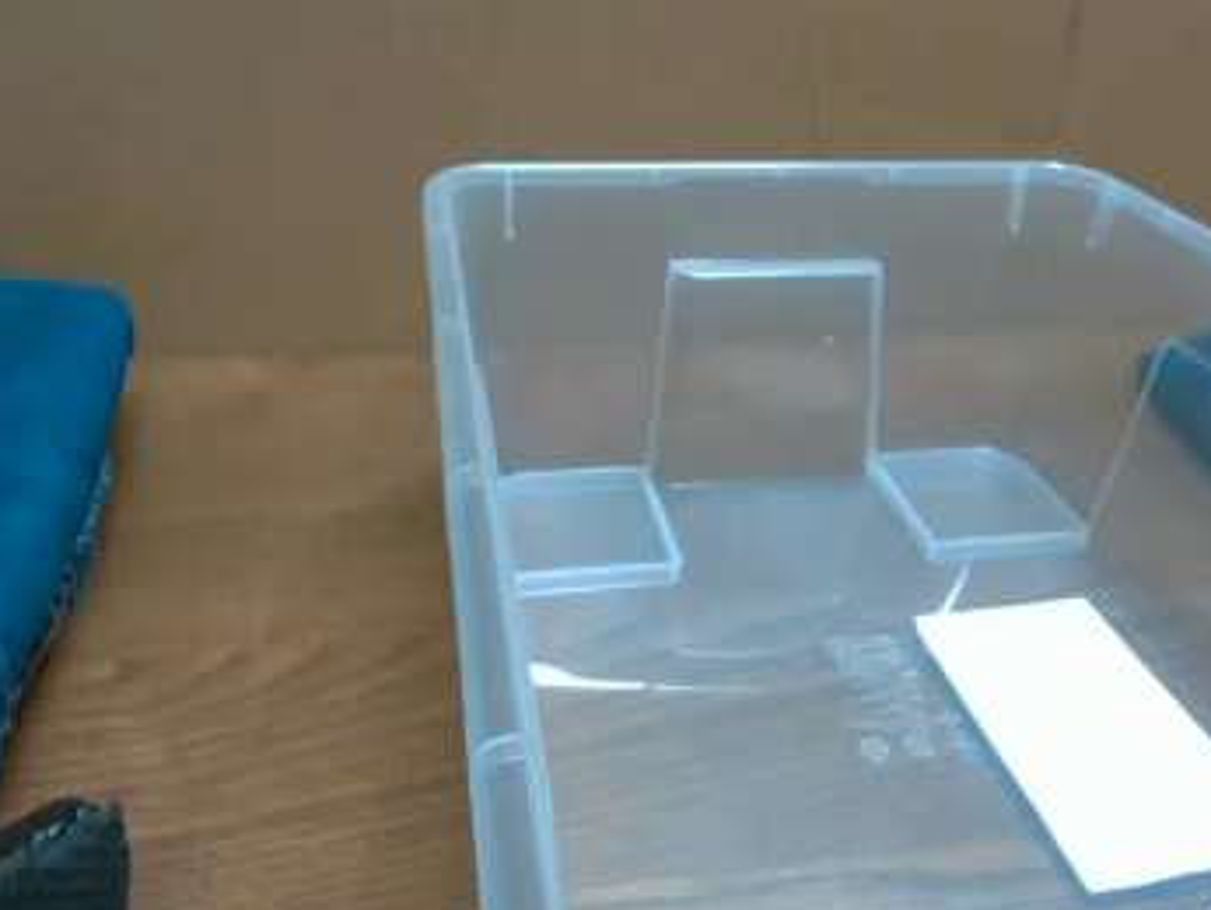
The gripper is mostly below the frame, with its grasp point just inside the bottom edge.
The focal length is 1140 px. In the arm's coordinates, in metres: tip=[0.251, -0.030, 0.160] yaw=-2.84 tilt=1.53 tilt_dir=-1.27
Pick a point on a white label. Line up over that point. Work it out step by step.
White label: at (1142, 799)
Spot straight below the gripper: below the image
Gap right in the image ≈ 0.153 m
Gap up in the image ≈ 0.184 m
Image right, in the arm's axes = (cos(yaw), sin(yaw)) = (cos(-2.84), sin(-2.84)) = (-0.955, -0.297)
Image up, in the arm's axes = (-sin(yaw), cos(yaw)) = (0.297, -0.955)
Move = gap right × image right + gap up × image up = 0.153 × (-0.955, -0.297) + 0.184 × (0.297, -0.955) = (-0.091, -0.221) m
Goal = tip + move = (0.251, -0.030) + (-0.091, -0.221) = (0.160, -0.251) m
Length of the move = √((-0.091)² + (-0.221)²) = 0.239 m
Lined up already (within 0.02 m)? 0.239 ≥ 0.02, so no
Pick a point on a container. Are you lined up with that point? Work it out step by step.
Container: at (862, 397)
Spot straight below the gripper: below the image
Gap right in the image ≈ 0.090 m
Gap up in the image ≈ 0.374 m
Image right, in the arm's axes = (cos(yaw), sin(yaw)) = (cos(-2.84), sin(-2.84)) = (-0.955, -0.297)
Image up, in the arm's axes = (-sin(yaw), cos(yaw)) = (0.297, -0.955)
Move = gap right × image right + gap up × image up = 0.090 × (-0.955, -0.297) + 0.374 × (0.297, -0.955) = (0.025, -0.384) m
Goal = tip + move = (0.251, -0.030) + (0.025, -0.384) = (0.276, -0.414) m
Length of the move = √(0.025² + (-0.384)²) = 0.385 m
Lined up (within 0.02 m)? 0.385 ≥ 0.02, so no
